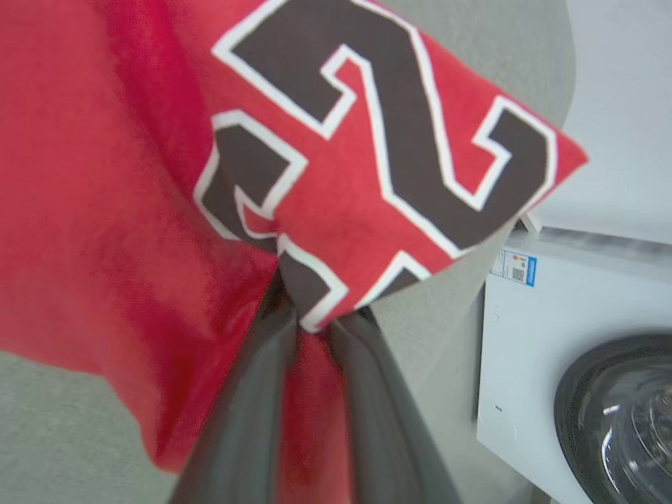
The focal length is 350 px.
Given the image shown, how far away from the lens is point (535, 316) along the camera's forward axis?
2.747ft

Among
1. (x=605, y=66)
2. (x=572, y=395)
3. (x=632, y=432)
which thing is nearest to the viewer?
(x=605, y=66)

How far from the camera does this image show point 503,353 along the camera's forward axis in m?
0.947

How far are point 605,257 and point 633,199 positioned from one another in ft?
0.424

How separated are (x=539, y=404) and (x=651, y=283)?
0.369m

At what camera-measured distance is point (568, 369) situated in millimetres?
769

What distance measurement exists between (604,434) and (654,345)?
22.7 centimetres

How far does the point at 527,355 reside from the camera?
879 mm

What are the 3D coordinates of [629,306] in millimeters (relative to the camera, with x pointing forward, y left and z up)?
(664, -548, -103)

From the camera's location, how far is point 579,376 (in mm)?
749

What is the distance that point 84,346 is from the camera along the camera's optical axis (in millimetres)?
131

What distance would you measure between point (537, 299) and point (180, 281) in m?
0.871

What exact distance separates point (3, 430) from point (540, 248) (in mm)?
927

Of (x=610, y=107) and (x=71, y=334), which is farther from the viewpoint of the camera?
(x=610, y=107)

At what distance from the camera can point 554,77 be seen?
0.303 meters

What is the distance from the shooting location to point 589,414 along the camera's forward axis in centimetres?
74.3

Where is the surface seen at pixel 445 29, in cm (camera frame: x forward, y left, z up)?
(20.7, -6.5, 13.4)

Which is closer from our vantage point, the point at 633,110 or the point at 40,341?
the point at 40,341

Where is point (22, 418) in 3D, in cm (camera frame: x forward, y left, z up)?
(13.2, 13.4, -7.2)

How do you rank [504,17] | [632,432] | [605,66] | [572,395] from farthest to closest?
[572,395]
[632,432]
[605,66]
[504,17]

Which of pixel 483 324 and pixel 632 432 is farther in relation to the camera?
pixel 483 324

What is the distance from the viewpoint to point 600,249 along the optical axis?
76.4 cm

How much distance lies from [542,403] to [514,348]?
140mm
